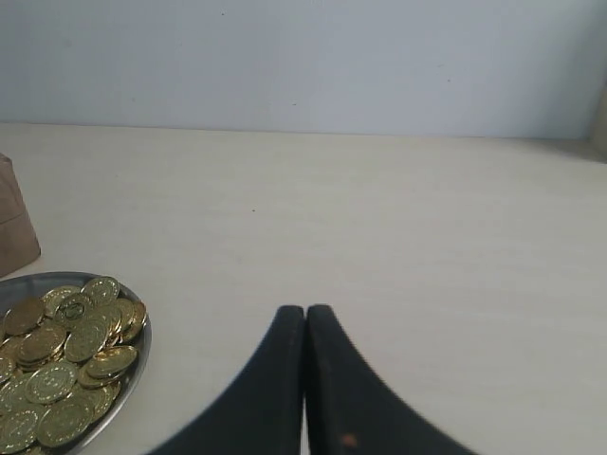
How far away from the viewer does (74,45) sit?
2.195 feet

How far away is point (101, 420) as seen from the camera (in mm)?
288

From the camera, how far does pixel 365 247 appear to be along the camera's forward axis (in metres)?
0.45

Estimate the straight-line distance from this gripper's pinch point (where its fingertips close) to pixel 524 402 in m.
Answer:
0.25

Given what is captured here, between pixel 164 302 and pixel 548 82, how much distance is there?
54.0cm

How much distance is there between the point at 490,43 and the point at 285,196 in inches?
12.77

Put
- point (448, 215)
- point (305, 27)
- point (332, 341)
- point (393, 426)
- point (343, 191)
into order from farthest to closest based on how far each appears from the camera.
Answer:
1. point (305, 27)
2. point (343, 191)
3. point (448, 215)
4. point (332, 341)
5. point (393, 426)

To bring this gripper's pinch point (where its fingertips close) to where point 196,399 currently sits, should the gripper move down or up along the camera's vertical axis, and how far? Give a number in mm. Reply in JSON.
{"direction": "down", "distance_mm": 93}

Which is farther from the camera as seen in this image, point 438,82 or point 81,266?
point 438,82

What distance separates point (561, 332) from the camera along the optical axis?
1.157ft

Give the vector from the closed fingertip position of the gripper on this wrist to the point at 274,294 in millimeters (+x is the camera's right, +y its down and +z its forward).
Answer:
(-25, 39, 277)

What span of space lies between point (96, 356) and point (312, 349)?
291 mm

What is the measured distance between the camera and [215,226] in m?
0.49

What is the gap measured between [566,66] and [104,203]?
586 mm

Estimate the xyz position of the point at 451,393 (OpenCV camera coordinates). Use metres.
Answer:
(0.099, 0.122, 0.310)

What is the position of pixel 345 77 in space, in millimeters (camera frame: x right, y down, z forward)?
(60, -179, 639)

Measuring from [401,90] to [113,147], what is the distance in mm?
410

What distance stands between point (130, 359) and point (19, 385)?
0.07 metres

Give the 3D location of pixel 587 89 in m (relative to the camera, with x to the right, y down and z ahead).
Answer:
(0.367, -0.153, 0.607)

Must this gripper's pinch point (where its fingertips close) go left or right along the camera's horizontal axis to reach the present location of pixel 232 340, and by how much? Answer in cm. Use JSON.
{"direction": "left", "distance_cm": 5.4}

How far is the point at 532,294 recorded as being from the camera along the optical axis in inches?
15.27

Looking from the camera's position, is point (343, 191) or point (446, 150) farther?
point (446, 150)

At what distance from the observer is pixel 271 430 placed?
0.07 m

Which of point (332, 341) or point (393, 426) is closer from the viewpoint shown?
point (393, 426)

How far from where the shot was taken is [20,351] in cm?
34.4

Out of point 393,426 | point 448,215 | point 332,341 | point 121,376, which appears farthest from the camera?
point 448,215

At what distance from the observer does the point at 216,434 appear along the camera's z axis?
0.211 ft
